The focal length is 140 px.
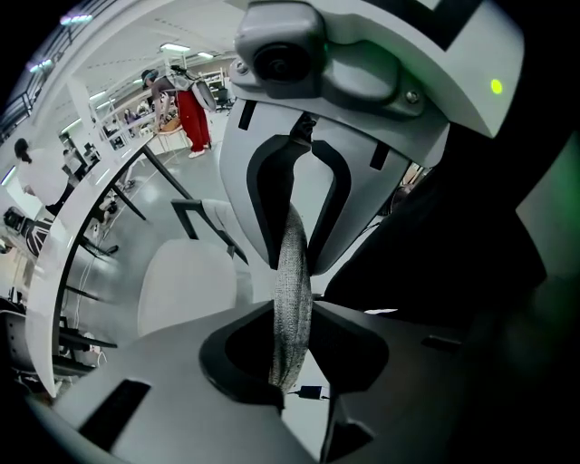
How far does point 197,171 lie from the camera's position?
1518mm

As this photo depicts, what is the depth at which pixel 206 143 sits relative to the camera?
1658 mm

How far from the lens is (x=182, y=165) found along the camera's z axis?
158.7 cm

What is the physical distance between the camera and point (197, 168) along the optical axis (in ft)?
5.131

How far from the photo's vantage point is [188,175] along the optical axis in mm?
1472

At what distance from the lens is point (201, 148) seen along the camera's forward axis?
165.2cm

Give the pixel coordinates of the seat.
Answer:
(186, 282)

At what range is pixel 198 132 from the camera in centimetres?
141.4
